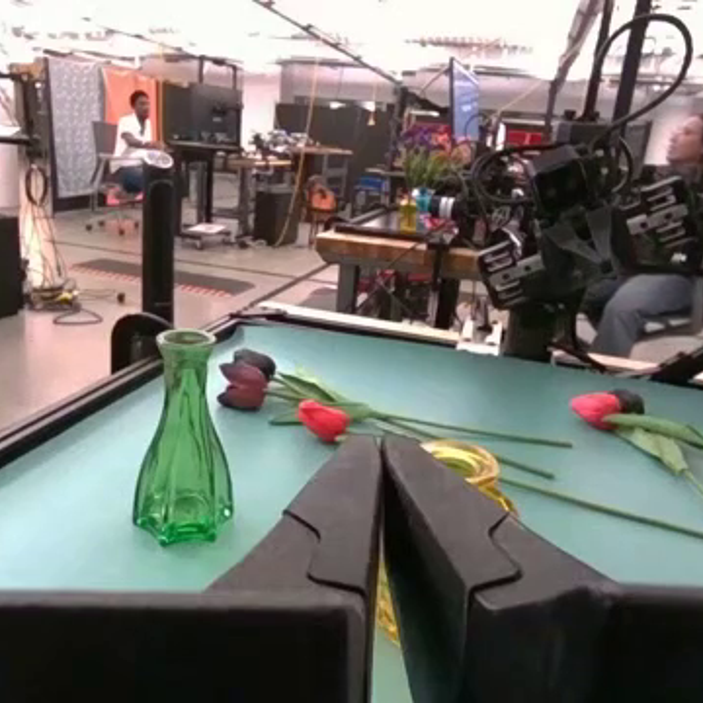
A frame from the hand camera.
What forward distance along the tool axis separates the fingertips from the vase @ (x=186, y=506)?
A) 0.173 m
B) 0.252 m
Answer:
B) 0.252 m
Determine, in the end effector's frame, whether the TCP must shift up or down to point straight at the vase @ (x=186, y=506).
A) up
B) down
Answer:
B) down
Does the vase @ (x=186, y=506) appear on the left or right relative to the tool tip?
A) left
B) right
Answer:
A) left
